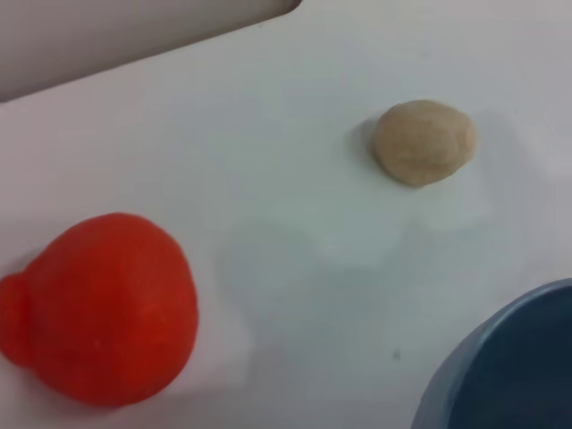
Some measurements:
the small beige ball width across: 6 centimeters
